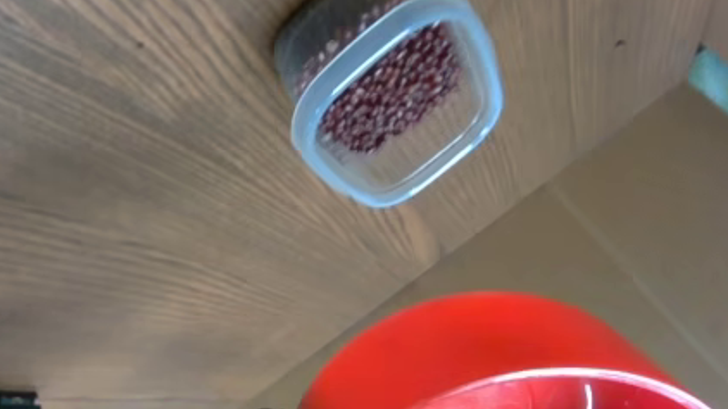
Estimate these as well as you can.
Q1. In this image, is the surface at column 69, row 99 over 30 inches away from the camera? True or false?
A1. False

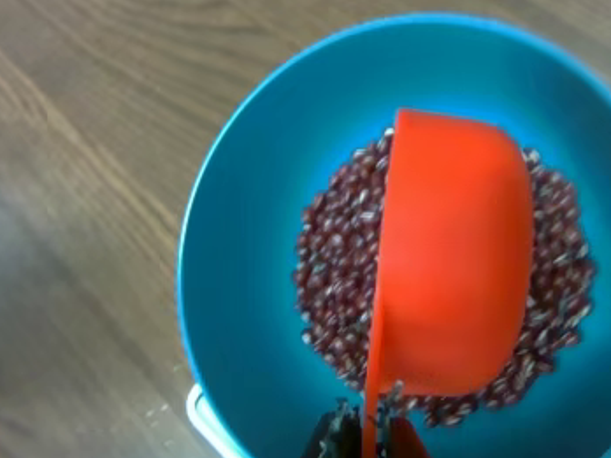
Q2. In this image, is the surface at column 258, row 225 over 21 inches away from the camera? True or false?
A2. False

